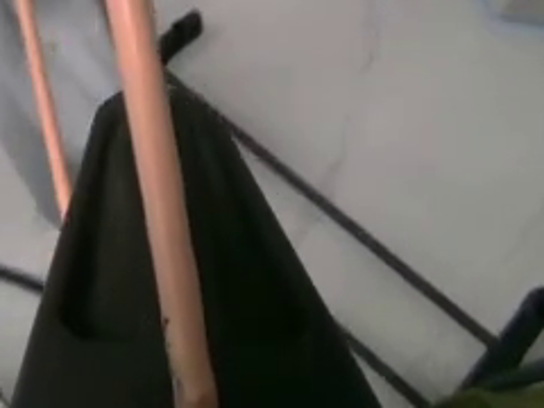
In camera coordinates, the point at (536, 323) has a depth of 118cm.
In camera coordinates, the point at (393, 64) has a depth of 135cm.
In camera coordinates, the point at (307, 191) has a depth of 123cm.
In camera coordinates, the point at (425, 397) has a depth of 114cm.
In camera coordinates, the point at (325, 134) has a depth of 128cm.
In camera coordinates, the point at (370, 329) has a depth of 117cm.
